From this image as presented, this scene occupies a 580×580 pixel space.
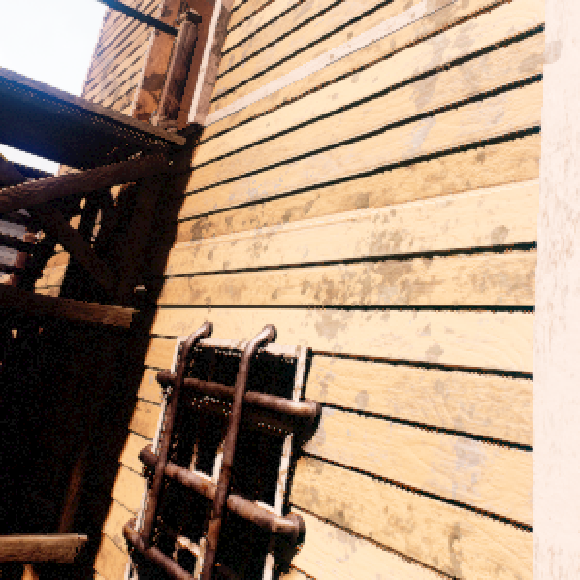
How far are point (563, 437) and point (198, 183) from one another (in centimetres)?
323

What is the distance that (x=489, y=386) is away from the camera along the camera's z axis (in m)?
2.23

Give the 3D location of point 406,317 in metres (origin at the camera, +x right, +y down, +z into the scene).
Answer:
(0.47, 0.09, 2.61)

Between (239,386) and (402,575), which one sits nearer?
(402,575)

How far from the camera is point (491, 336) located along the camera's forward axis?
2252 millimetres

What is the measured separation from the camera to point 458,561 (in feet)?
7.25

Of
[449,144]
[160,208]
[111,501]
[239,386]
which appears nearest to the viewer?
[449,144]

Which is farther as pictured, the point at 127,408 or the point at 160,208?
the point at 160,208

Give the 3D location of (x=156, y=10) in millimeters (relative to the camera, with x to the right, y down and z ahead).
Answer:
(-1605, -3344, 6876)

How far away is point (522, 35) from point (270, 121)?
6.13 feet

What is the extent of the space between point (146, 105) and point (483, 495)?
5220mm

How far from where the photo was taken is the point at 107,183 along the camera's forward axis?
438 centimetres

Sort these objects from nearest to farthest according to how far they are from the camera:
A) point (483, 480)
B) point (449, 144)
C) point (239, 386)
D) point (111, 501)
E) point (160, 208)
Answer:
point (483, 480)
point (449, 144)
point (239, 386)
point (111, 501)
point (160, 208)

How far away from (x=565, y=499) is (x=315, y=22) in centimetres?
296

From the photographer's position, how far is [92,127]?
14.4 feet

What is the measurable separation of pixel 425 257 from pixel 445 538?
98cm

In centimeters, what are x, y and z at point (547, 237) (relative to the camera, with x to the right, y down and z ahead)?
(85, -19, 211)

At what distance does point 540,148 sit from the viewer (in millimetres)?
2224

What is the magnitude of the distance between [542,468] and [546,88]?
4.16 ft

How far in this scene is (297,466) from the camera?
9.76ft

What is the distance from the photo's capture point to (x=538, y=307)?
209cm

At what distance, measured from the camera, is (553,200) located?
211cm
